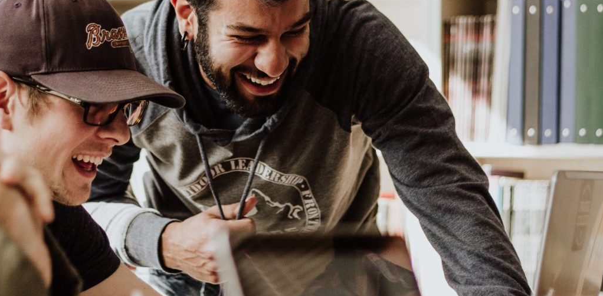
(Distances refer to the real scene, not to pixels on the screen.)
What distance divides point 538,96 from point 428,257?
0.46 meters

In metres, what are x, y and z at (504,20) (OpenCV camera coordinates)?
(0.48, -0.30, 2.82)

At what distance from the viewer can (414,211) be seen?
193 cm

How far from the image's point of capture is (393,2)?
9.81 feet

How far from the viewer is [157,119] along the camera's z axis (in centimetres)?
210

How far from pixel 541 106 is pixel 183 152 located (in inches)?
39.9

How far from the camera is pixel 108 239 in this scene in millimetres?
1929

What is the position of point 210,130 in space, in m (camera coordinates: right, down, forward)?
(-0.16, -0.03, 2.06)

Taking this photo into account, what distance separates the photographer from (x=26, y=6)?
1595 millimetres

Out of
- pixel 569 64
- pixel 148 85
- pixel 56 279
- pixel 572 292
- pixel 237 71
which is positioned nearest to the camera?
pixel 56 279

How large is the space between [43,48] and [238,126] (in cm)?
56

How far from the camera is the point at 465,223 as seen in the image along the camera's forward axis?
1.84m

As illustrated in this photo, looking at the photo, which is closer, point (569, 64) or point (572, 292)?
point (572, 292)

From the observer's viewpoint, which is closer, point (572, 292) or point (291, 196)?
point (572, 292)

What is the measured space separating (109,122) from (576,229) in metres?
0.67

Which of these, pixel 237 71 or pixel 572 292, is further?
pixel 237 71

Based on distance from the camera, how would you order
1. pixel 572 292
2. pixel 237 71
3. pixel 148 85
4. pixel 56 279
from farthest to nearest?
pixel 237 71 > pixel 148 85 > pixel 572 292 > pixel 56 279

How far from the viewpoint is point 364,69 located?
1.97 m

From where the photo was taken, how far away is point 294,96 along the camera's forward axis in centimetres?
200

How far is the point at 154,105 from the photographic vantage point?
2078 millimetres

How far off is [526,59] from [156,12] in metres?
1.06

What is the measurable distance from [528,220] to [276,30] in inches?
46.8

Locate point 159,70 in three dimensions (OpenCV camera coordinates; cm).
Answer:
(-25, -14, 204)
